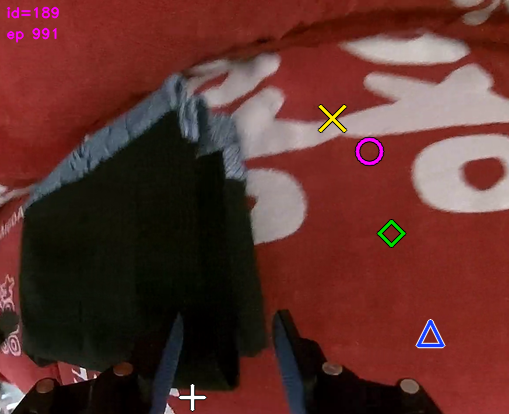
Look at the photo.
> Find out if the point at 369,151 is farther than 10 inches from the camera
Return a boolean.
False
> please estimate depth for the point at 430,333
5.5 inches.
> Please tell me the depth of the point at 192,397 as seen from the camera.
7.4 inches.
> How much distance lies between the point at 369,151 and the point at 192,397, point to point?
9.8 inches.
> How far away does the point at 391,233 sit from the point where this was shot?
6.6 inches.
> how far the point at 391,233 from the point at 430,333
2.9 inches.
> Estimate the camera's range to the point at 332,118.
7.9 inches.
